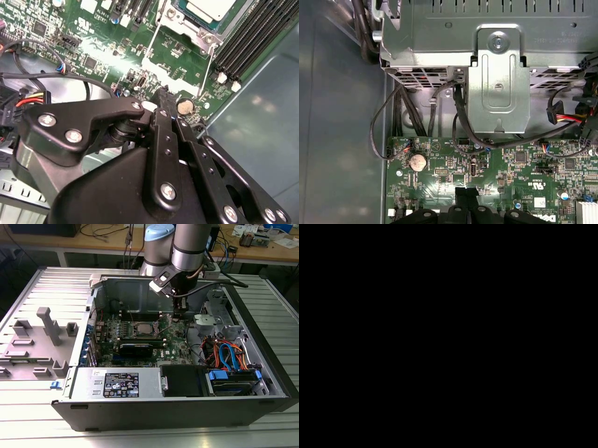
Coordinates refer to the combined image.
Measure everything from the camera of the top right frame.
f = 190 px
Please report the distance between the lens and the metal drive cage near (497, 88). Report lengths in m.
0.145 m.

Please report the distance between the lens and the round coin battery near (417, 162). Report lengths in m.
0.219 m.

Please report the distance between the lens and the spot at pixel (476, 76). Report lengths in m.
0.146 m.

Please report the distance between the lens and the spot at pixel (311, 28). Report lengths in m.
0.115 m.

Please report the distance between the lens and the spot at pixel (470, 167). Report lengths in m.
0.212 m.

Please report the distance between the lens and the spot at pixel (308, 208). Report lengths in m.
0.111 m.

